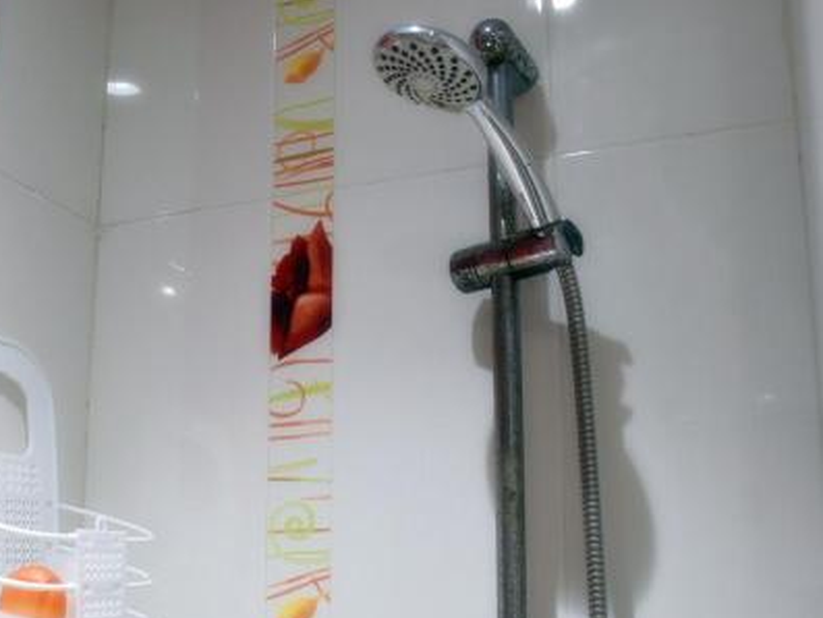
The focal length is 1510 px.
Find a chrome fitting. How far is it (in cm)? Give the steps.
Position in the image: (515, 256)
Opposite edges: (450, 274), (581, 237)
Apparent span = √((581 − 450)² + (274 − 237)²) = 136 px
Real span ≈ 9.9 cm
Distance from the camera = focal length × real span ÷ apparent span = 1510 × 9.9 ÷ 136 = 109.9 cm
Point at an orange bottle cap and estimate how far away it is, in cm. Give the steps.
Position in the image: (34, 598)
Opposite edges: (5, 585), (65, 606)
Apparent span = √((65 − 5)² + (606 − 585)²) = 64 px
Real span ≈ 4.3 cm
Distance from the camera = focal length × real span ÷ apparent span = 1510 × 4.3 ÷ 64 = 101.5 cm
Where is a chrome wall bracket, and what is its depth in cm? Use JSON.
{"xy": [506, 368], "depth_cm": 112.1}
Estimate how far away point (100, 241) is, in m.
1.353
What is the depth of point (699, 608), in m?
1.084
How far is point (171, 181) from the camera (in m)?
1.332
